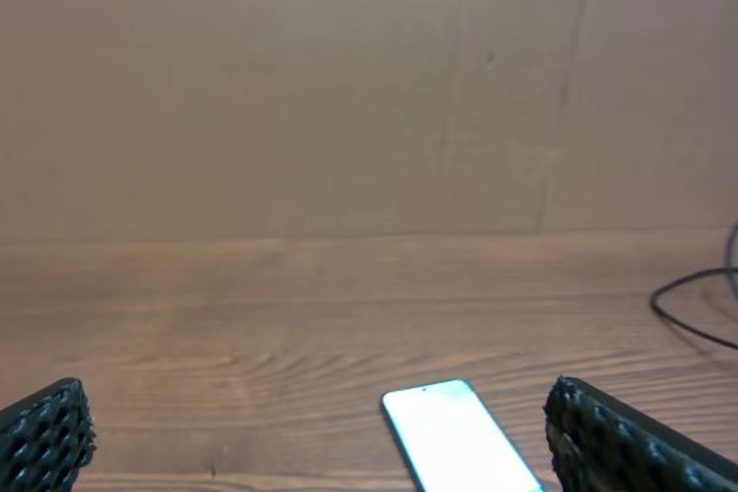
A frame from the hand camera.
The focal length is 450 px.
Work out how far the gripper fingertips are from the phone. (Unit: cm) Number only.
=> 26.1
